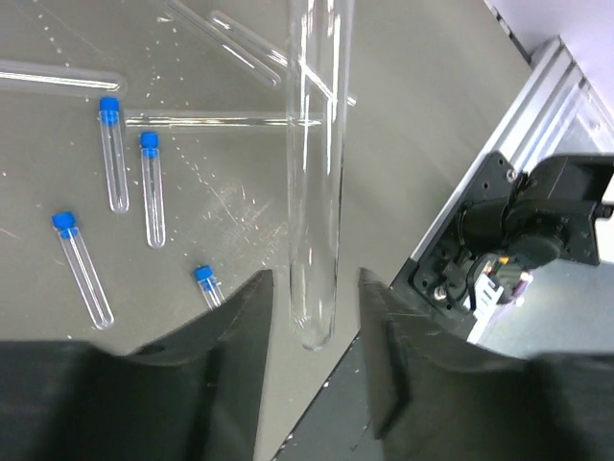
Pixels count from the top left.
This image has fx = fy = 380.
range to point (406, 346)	0.074 meters
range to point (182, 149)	0.304 meters
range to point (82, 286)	0.270 meters
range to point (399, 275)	0.382 meters
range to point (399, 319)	0.092 meters
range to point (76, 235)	0.269 meters
